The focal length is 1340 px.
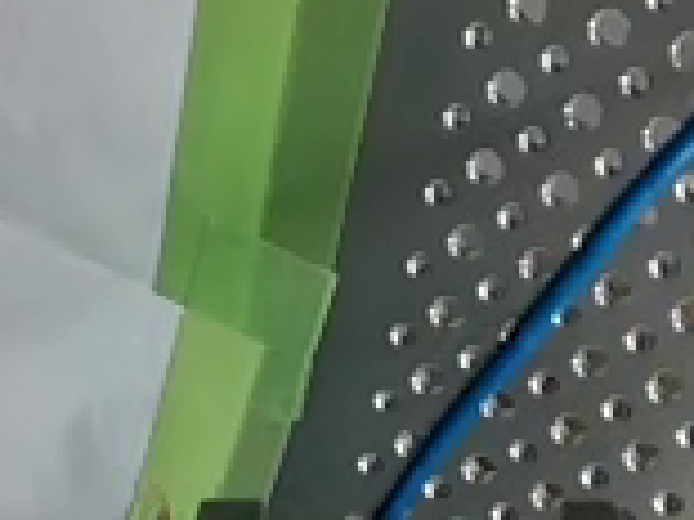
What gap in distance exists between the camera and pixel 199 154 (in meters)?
0.369

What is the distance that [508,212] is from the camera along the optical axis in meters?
0.344

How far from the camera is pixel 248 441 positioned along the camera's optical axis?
385 mm

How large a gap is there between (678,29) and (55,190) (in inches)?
6.99

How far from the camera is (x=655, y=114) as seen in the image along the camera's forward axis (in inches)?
12.77

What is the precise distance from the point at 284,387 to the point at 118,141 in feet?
0.267

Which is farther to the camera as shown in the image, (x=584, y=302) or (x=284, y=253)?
(x=284, y=253)

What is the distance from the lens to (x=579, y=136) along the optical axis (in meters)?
0.332

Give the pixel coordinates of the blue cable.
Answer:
(651, 195)

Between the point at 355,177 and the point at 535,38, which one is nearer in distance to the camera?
the point at 535,38

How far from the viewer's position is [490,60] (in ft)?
1.100

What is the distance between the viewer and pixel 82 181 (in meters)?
0.385

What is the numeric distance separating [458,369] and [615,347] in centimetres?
4.3

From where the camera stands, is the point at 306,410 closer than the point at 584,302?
No

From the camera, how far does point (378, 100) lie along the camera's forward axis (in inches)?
13.68

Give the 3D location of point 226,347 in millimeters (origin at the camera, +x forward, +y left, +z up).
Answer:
(380, 34, -25)

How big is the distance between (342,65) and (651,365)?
0.109 m

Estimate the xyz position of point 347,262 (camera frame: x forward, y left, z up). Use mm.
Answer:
(361, 0, -1)
